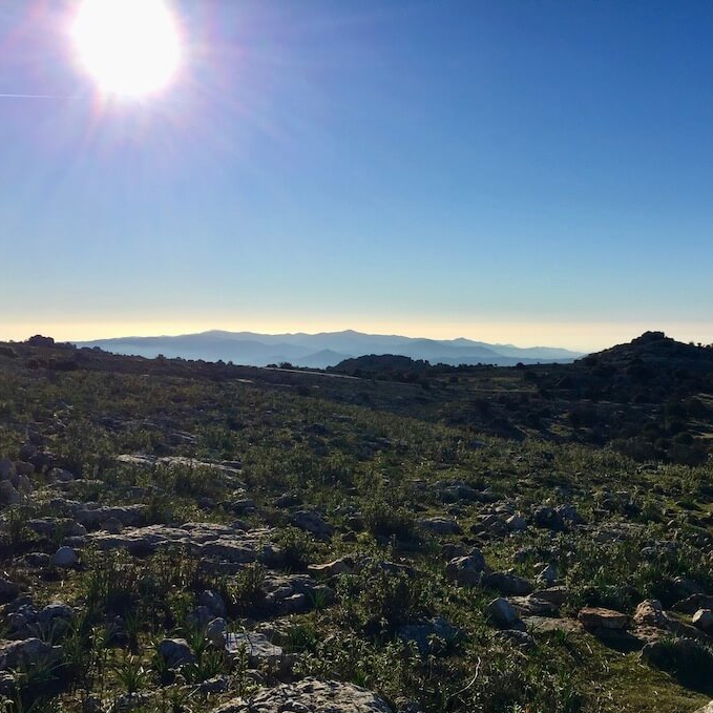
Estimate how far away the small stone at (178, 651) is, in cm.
534.8
